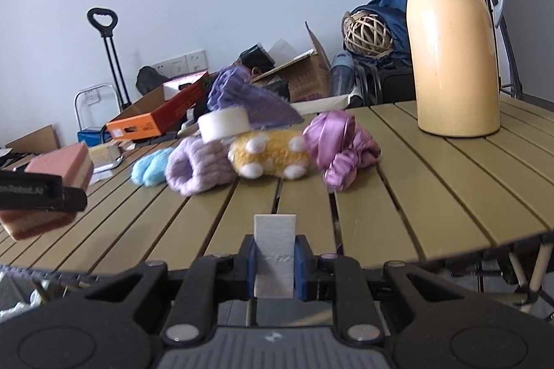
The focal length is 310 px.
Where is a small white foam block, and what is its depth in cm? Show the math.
Position in the image: (274, 252)
Endpoints: (273, 298), (275, 214)
Apparent size = √((275 − 273)² + (298 − 214)²) = 84 px
Real size ≈ 3.7 cm
Distance = focal length × real size ÷ apparent size = 310 × 3.7 ÷ 84 = 13.7 cm
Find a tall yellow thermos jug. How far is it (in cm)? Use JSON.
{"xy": [454, 44], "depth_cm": 34.0}
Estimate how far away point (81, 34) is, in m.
1.221
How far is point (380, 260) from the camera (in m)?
0.205
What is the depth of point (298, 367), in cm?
4.8
